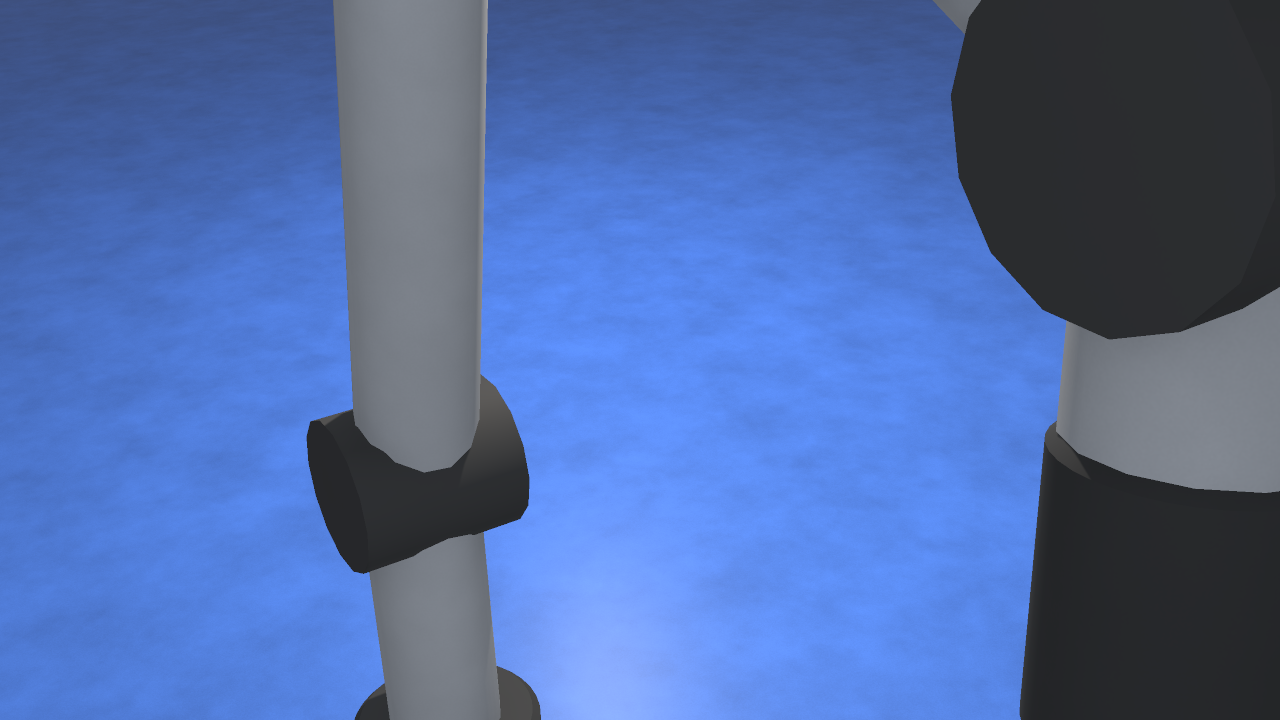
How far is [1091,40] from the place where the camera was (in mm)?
254

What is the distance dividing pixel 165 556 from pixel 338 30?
530mm

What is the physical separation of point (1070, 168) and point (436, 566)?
1.523 ft

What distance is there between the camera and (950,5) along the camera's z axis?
0.983 ft

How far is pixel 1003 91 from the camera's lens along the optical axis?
0.276 m

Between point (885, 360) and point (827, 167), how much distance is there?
47.8 cm

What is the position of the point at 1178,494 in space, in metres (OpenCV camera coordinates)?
(0.103, 0.026, 0.275)

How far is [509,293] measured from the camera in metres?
1.318

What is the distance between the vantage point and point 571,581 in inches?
35.88

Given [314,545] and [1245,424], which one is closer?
[1245,424]

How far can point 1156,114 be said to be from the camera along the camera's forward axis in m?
0.246

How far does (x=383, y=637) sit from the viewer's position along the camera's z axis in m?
0.706

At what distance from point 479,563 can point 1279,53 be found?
1.708 feet

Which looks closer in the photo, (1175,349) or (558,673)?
(1175,349)

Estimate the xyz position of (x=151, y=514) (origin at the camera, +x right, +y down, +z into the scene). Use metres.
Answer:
(-0.340, 0.107, 0.998)

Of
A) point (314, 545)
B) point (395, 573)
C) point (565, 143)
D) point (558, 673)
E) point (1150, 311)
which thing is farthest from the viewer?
point (565, 143)

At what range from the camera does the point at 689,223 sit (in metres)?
1.461

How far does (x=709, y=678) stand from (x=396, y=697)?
0.193 m

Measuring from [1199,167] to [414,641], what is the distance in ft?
1.716

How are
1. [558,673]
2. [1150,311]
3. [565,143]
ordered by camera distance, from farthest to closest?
[565,143] > [558,673] > [1150,311]

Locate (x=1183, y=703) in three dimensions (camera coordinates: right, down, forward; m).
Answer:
(0.108, 0.068, 0.285)

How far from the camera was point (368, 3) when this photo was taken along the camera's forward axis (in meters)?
0.513
